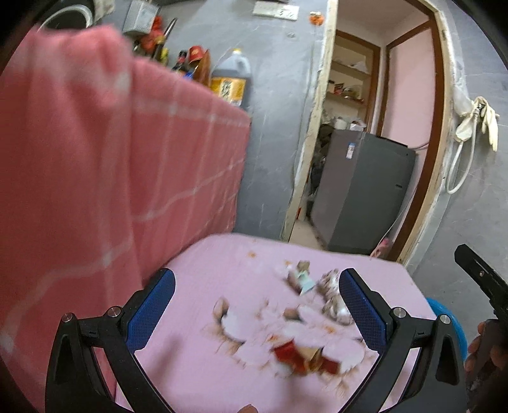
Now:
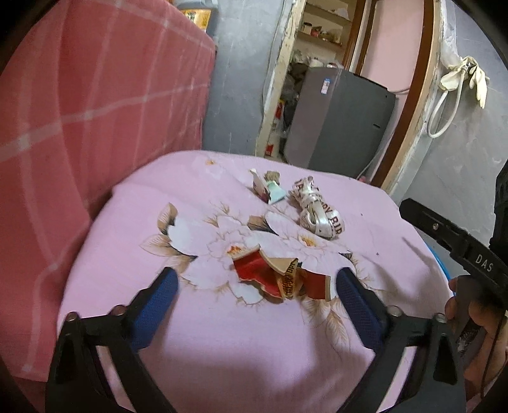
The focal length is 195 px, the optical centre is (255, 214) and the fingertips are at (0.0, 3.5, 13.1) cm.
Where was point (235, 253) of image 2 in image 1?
[274, 340]
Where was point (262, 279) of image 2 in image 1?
[294, 360]
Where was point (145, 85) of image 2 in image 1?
[195, 179]
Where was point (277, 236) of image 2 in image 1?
[306, 325]
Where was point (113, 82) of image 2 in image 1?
[169, 183]
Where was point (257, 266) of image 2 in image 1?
[291, 352]
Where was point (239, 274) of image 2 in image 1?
[277, 356]
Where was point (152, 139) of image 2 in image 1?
[196, 223]
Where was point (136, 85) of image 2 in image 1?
[187, 180]
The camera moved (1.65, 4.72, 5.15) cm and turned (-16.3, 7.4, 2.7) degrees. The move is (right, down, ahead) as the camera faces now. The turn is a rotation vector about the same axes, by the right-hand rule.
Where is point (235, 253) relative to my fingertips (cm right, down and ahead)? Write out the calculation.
In image 1: (274, 340)
Lens distortion: too large to triangulate
Estimated depth ≈ 15.5 cm
Right of the camera = (x − centre x) × depth ÷ focal length = (235 − 255) × 15.5 ÷ 195 = -1.6 cm
Down from the camera = (y − centre y) × depth ÷ focal length = (253 − 214) × 15.5 ÷ 195 = 3.1 cm
From the fingertips = (right, down, depth) − fingertips = (-1.6, 3.1, 15.5) − (0.0, 3.5, 13.1) = (-1.6, -0.4, 2.4) cm
Would closing now pinch that exact spot? no
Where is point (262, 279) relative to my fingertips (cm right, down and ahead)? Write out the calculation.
In image 1: (294, 360)
Lens distortion: too large to triangulate
Estimated depth ≈ 13.5 cm
Right of the camera ≈ 0.5 cm
Down from the camera ≈ 4.7 cm
From the fingertips = (right, down, depth) − fingertips = (0.5, 4.7, 13.5) − (0.0, 3.5, 13.1) = (0.5, 1.2, 0.4) cm
Would closing now pinch that exact spot? maybe
